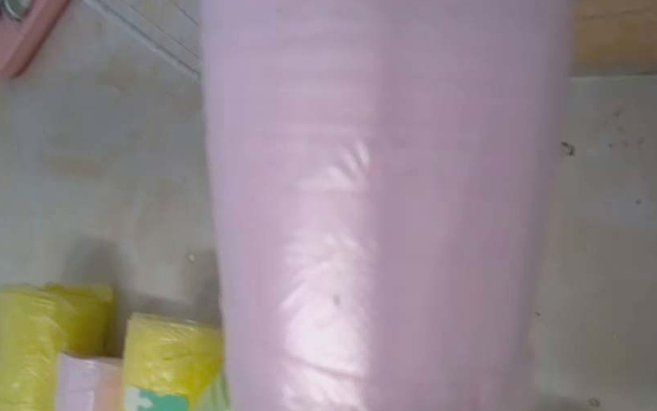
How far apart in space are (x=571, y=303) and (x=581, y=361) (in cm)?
1.9

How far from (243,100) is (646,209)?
6.62 inches

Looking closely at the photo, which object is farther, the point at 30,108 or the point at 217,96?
the point at 30,108

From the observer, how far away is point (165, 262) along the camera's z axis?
29.4 cm

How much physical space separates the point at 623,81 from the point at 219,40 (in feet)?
0.582

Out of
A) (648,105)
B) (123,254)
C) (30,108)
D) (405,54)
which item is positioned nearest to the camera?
(405,54)

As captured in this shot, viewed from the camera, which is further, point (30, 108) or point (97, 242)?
point (30, 108)

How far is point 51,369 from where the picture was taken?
0.262m

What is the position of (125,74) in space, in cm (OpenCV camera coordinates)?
(-11.4, -6.4, 34.1)

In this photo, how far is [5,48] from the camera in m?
0.401

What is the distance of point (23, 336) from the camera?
0.267 m

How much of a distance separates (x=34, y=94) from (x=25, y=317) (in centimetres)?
16.7

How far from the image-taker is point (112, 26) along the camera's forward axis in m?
0.355

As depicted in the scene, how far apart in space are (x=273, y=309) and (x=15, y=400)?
0.265m

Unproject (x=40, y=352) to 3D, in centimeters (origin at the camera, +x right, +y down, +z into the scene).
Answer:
(-13.7, 6.7, 26.4)

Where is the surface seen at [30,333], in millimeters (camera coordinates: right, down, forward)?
(-142, 59, 266)

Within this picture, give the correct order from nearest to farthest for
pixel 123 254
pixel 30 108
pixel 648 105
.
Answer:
pixel 648 105 < pixel 123 254 < pixel 30 108

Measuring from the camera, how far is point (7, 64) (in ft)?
1.260

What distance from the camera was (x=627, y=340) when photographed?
171mm

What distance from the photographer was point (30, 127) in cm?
38.2

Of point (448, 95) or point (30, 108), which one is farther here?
point (30, 108)

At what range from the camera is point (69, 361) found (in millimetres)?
246

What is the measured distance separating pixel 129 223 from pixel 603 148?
0.242 meters
